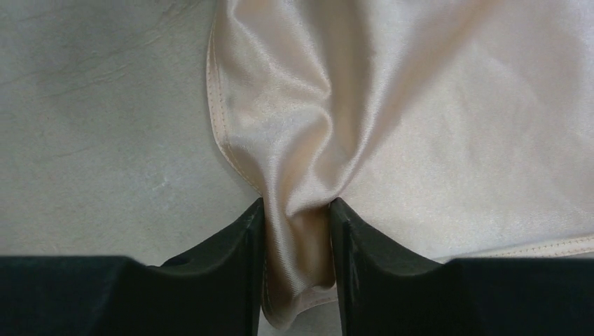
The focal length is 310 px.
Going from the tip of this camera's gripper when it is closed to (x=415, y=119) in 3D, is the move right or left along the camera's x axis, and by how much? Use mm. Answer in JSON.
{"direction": "right", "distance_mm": 59}

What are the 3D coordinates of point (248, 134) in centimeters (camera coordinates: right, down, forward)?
(-2.7, -1.9, 14.9)

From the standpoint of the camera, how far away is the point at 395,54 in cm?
14.5

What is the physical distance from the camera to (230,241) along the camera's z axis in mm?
90

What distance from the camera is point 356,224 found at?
0.349ft

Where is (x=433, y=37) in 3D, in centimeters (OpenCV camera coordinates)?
(6.5, -6.8, 15.0)

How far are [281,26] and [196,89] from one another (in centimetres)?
5.4

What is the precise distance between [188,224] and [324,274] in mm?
74

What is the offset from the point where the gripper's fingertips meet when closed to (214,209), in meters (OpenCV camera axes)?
(-0.043, 0.004, 0.006)

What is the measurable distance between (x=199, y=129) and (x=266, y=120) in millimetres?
36

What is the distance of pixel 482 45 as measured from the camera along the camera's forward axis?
155mm

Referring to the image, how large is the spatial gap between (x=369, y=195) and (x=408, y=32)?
0.268ft

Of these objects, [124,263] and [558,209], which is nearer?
[124,263]

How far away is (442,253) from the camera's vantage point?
151mm

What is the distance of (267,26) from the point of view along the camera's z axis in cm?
15.1

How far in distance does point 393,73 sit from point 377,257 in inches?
3.97

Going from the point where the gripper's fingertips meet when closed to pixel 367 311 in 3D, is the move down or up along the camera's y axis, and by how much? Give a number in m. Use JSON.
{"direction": "down", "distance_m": 0.017}

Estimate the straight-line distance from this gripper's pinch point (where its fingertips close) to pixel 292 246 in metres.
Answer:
0.022

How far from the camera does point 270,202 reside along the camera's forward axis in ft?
0.444

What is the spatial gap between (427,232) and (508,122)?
7.0 cm

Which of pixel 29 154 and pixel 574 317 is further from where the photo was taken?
pixel 29 154

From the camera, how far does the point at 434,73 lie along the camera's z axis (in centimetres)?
15.3

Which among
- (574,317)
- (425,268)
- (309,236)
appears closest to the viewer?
(574,317)

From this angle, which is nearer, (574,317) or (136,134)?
(574,317)

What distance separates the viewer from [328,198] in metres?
0.143

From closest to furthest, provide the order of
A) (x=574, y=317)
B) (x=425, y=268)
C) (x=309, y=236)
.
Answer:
(x=574, y=317) < (x=425, y=268) < (x=309, y=236)

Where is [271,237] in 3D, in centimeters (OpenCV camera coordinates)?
(-1.4, 2.9, 13.5)
